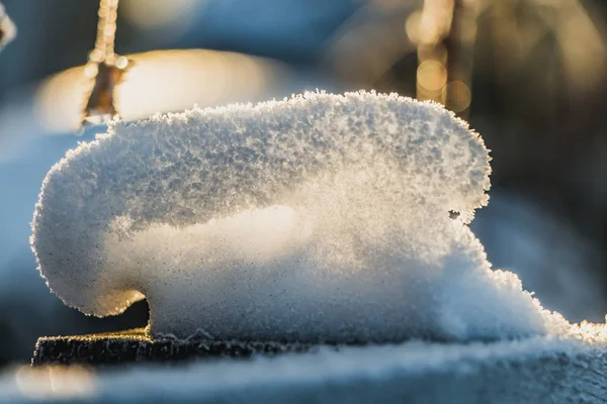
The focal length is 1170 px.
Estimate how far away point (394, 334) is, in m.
0.283
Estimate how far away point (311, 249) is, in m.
0.292
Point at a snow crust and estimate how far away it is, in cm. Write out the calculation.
Position in the image: (286, 225)
Edge pixels: (35, 209), (566, 322)
Apparent size = √((566 − 35)² + (322 − 209)²) = 543 px
Physical size ≈ 13.5 cm
Distance from the camera = focal length × physical size / apparent size = 1170 × 13.5 / 543 = 29.1 cm
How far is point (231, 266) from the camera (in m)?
0.298
